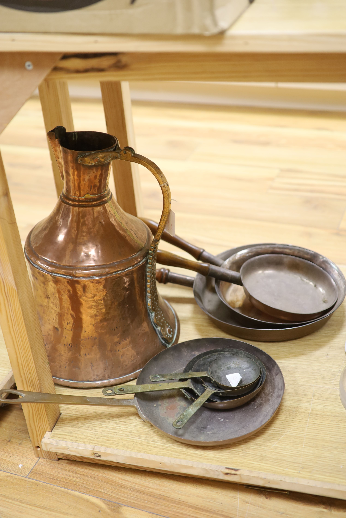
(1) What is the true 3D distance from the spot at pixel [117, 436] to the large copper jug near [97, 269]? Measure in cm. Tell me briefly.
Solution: Close to 24 centimetres.
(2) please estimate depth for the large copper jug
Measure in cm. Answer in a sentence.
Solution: I'd say 108 centimetres.
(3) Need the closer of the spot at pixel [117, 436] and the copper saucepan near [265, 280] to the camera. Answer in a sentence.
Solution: The spot at pixel [117, 436] is nearer the lens.
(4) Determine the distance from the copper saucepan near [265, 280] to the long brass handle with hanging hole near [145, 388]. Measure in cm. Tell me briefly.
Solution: About 34 centimetres.
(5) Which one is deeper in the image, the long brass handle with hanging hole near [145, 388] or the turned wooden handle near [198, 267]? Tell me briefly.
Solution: The turned wooden handle, I'd say.
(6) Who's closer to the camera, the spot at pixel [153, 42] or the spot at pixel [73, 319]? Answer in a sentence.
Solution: The spot at pixel [153, 42] is closer.
